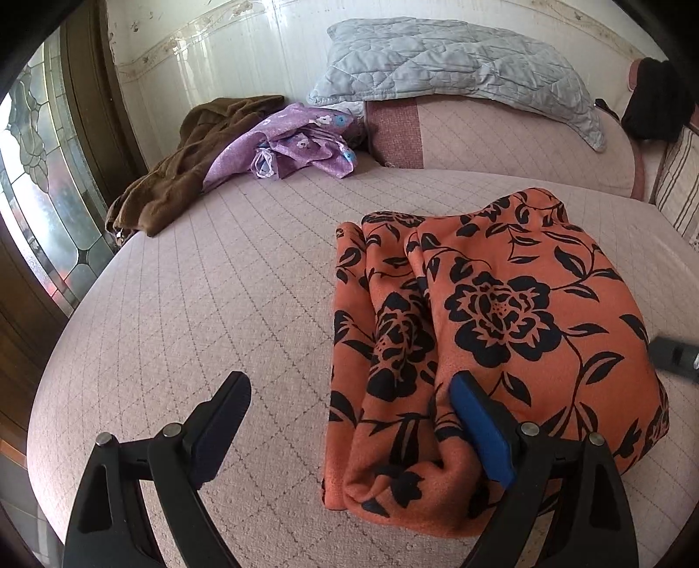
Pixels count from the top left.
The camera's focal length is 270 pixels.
> Roughly how far is the brown garment at (188, 171) from the pink quilted bed at (197, 306) in the actual scene? (Unit: cm)
35.1
> Is the camera closer to the pink quilted bed at (197, 306) than to the brown garment at (188, 171)?
Yes
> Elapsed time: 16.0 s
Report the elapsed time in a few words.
16.0 seconds
> Estimate depth: the spot at pixel (279, 84). (Unit: cm)
59.9
> Checking: how far is the spot at pixel (472, 116) from my camera right now? (Unit: cm)
38.7
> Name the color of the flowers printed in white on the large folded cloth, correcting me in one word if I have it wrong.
Black
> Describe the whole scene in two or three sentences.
A folded orange cloth with a black floral print lies on a pale, quilted bed, with two dark gripper fingers in the foreground. Brown and purple fabrics are piled at the far left edge, and a light grey quilted pillow rests on a pinkish cushion at the back. A decorative glass panel in a dark wooden frame is on the left.
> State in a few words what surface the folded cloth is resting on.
A quilted bed or mattress
